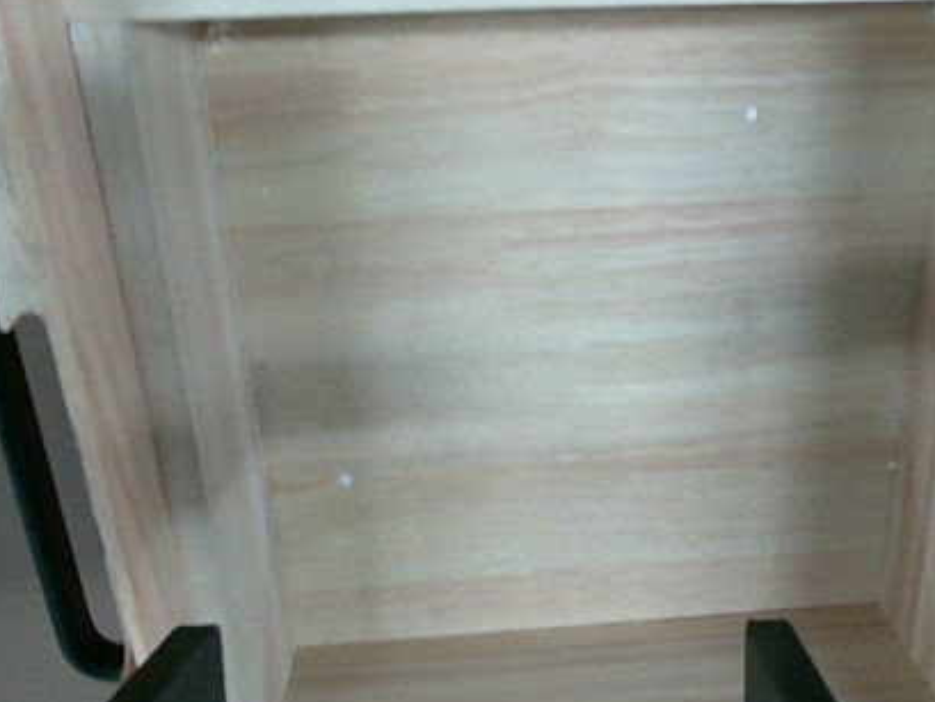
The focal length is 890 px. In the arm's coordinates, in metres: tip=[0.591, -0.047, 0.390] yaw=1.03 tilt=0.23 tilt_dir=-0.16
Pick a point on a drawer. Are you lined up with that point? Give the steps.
Drawer: pixel (561, 323)
Going straight down, the gripper lands at: (467, 277)
Gap right in the image ≈ 0.034 m
Gap up in the image ≈ -0.020 m
Image right, in the arm's axes = (cos(yaw), sin(yaw)) = (cos(1.03), sin(1.03)) = (0.515, 0.857)
Image up, in the arm's axes = (-sin(yaw), cos(yaw)) = (-0.857, 0.515)
Move = gap right · image right + gap up · image up = 0.034 · (0.515, 0.857) + (-0.020) · (-0.857, 0.515) = (0.035, 0.019) m
Goal = tip + move = (0.591, -0.047) + (0.035, 0.019) = (0.626, -0.028) m
Length of the move = √(0.035² + 0.019²) = 0.040 m
Lined up (within 0.02 m)? 0.040 ≥ 0.02, so no
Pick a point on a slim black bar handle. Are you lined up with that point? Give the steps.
Slim black bar handle: pixel (24, 460)
Going straight down, the gripper lands at: (467, 277)
Gap right in the image ≈ -0.143 m
Gap up in the image ≈ -0.037 m
Image right, in the arm's axes = (cos(yaw), sin(yaw)) = (cos(1.03), sin(1.03)) = (0.515, 0.857)
Image up, in the arm's axes = (-sin(yaw), cos(yaw)) = (-0.857, 0.515)
Move = gap right · image right + gap up · image up = -0.143 · (0.515, 0.857) + (-0.037) · (-0.857, 0.515) = (-0.042, -0.142) m
Goal = tip + move = (0.591, -0.047) + (-0.042, -0.142) = (0.549, -0.189) m
Length of the move = √((-0.042)² + (-0.142)²) = 0.148 m
Lined up (within 0.02 m)? 0.148 ≥ 0.02, so no
